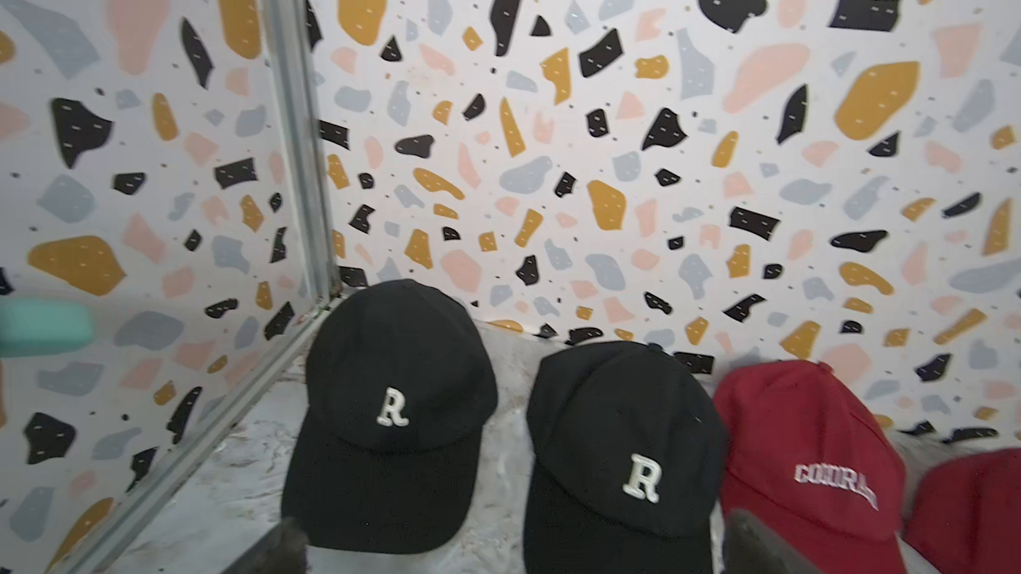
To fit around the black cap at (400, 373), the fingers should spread 16.8 centimeters.
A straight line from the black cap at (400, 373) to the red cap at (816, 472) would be 37.8 centimeters long.
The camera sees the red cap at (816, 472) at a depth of 37.0 centimeters.
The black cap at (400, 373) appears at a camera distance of 37.1 centimeters.
